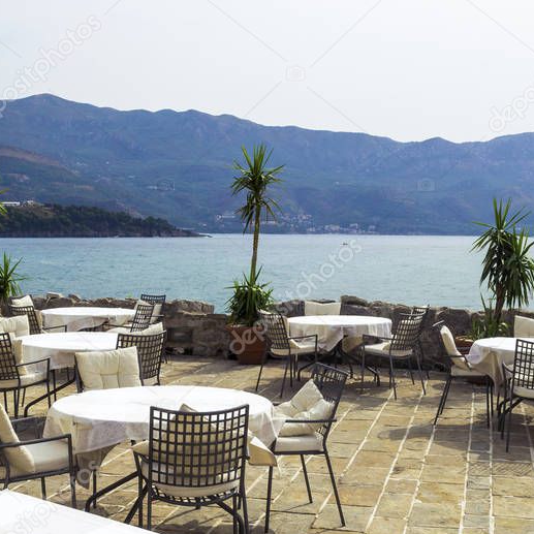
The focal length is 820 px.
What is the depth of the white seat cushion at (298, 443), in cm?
452.0
